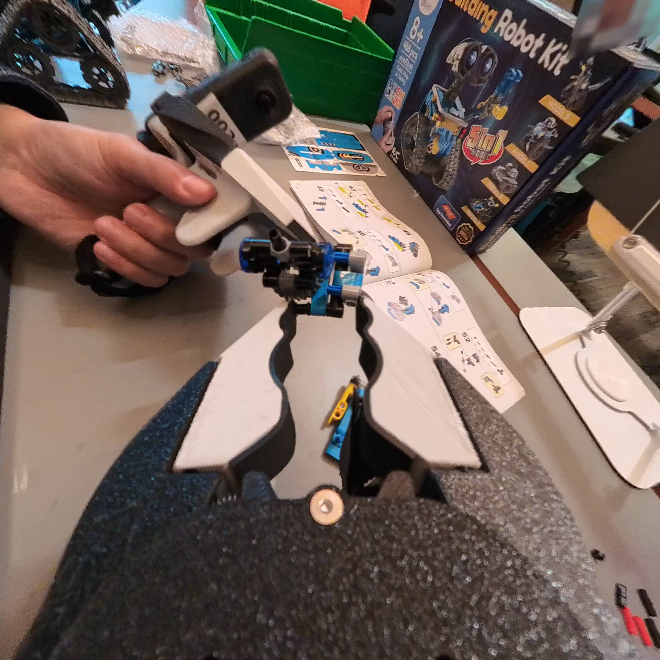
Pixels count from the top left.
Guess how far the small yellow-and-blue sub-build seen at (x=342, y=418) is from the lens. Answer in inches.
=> 8.5
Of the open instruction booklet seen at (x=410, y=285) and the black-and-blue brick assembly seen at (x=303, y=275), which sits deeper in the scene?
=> open instruction booklet
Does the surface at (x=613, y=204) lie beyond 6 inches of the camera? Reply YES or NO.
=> YES
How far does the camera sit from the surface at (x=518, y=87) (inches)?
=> 12.1
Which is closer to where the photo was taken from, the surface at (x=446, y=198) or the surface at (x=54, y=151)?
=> surface at (x=54, y=151)
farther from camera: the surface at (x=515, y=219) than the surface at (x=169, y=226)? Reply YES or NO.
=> YES
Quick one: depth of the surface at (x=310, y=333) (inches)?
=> 10.2
